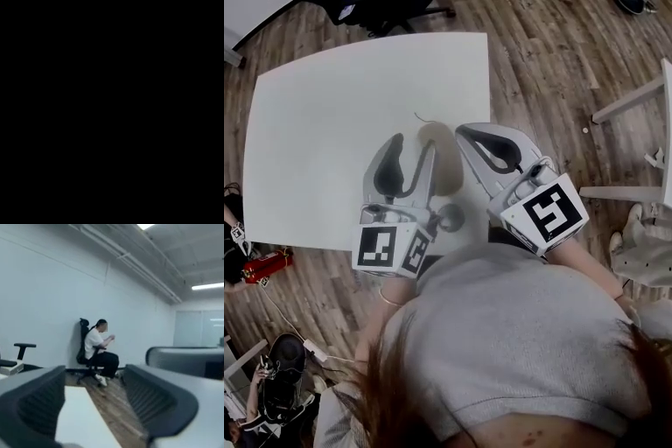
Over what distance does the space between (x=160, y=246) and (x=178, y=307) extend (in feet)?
8.62

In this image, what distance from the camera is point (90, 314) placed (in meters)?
2.39

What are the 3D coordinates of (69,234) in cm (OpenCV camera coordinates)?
(-79.4, -196.6, 178.9)

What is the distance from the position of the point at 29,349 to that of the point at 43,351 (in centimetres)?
23.4

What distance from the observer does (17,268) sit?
137.8cm

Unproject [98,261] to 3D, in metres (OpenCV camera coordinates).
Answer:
(-0.261, -1.594, 2.329)

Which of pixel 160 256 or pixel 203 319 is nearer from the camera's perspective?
pixel 160 256

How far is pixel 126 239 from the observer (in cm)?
219.1

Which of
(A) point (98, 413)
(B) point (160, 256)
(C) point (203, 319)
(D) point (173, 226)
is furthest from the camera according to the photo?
(C) point (203, 319)

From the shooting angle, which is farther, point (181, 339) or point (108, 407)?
point (181, 339)

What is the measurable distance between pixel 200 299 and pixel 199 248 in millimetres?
1994

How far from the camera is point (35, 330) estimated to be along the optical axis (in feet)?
5.84

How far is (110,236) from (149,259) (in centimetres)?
137.2

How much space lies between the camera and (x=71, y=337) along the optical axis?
221.3 cm

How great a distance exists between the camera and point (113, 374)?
2.14m

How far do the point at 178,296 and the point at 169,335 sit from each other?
5.045 ft

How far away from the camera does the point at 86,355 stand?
2006 millimetres

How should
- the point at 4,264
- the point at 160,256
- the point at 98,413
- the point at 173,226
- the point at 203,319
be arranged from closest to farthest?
the point at 98,413 < the point at 4,264 < the point at 173,226 < the point at 160,256 < the point at 203,319

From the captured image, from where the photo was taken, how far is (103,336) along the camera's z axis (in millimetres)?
2679

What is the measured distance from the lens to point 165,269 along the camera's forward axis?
3.23 m

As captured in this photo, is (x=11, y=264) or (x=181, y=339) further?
(x=181, y=339)

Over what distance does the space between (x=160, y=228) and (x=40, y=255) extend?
276.5cm

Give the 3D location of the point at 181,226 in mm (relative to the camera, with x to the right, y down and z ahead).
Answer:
(1713, -2334, 1960)
